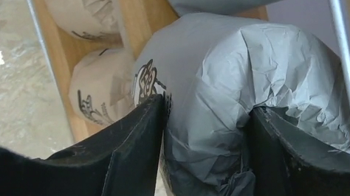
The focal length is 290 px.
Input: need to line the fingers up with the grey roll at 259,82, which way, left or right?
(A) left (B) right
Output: B
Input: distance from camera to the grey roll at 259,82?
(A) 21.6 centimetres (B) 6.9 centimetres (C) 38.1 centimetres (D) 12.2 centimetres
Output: D
